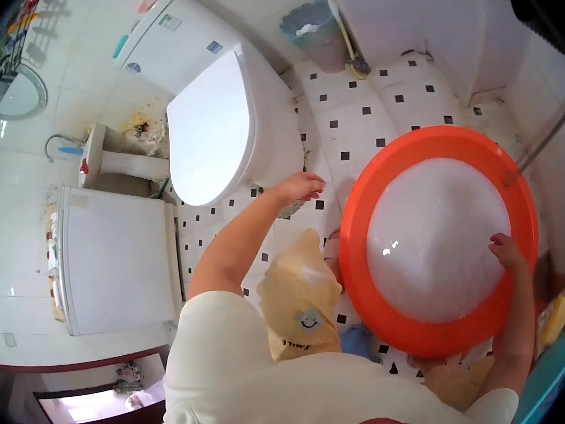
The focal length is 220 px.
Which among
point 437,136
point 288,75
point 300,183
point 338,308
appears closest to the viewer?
point 300,183

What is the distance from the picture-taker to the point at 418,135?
0.531 meters

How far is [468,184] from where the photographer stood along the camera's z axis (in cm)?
49.5

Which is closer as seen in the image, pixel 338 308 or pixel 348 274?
pixel 348 274

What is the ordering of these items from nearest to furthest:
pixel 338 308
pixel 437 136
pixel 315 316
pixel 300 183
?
pixel 315 316, pixel 300 183, pixel 437 136, pixel 338 308

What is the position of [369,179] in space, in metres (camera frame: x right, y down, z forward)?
(0.261, -0.097, 0.609)

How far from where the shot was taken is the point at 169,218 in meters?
1.256

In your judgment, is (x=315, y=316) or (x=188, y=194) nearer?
(x=315, y=316)

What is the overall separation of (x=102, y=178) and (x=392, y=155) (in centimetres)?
156.6

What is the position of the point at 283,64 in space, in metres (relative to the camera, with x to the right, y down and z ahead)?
(0.010, -0.747, 0.912)

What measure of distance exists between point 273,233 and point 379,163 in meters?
0.526

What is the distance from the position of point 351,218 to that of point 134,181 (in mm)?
1534

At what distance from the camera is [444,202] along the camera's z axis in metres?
0.546

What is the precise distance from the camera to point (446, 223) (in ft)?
1.769

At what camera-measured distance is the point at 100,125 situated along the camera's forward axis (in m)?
0.861

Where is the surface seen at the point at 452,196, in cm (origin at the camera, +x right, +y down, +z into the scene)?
(53.7, -5.3, 52.6)

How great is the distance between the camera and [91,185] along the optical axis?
980mm

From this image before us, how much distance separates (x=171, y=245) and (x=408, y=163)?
50.92 inches

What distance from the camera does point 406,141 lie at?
0.546m

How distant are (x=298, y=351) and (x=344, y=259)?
1.027ft

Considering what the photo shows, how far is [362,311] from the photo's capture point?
0.581m

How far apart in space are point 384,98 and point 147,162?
5.014 feet

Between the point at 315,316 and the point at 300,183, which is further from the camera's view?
the point at 300,183
